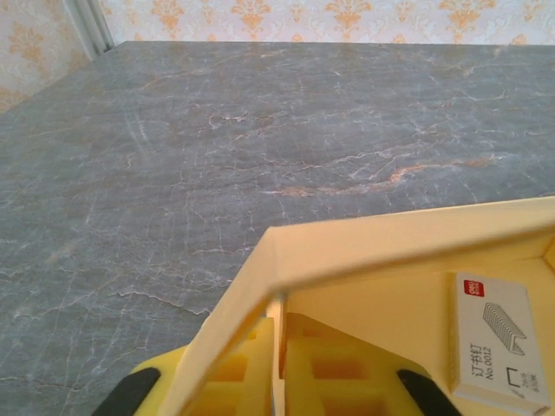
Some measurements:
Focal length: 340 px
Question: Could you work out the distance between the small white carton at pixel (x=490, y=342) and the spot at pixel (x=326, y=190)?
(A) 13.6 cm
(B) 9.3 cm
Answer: A

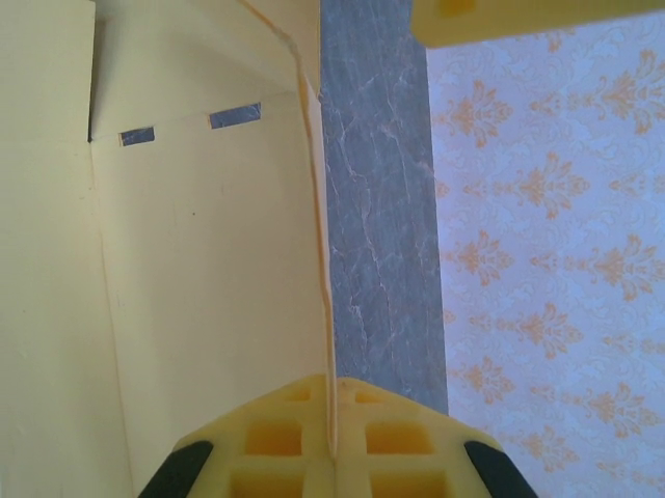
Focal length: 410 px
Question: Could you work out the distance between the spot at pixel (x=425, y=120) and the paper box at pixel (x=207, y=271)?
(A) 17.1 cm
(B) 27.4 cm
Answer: B

